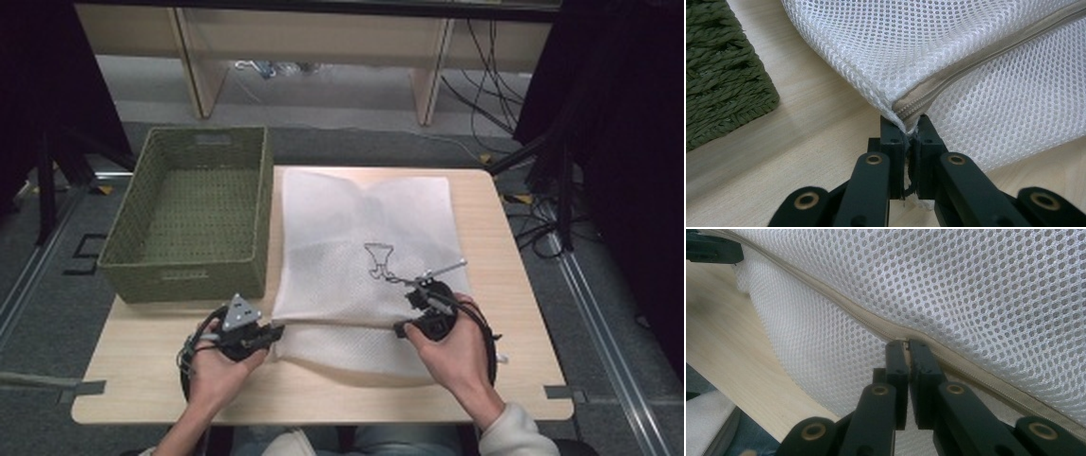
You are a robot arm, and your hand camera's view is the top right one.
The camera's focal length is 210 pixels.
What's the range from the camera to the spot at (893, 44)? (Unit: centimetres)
~12.8 centimetres.
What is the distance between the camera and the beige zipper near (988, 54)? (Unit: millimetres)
~129 millimetres.
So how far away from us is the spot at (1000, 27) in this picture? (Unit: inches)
~4.9 inches.
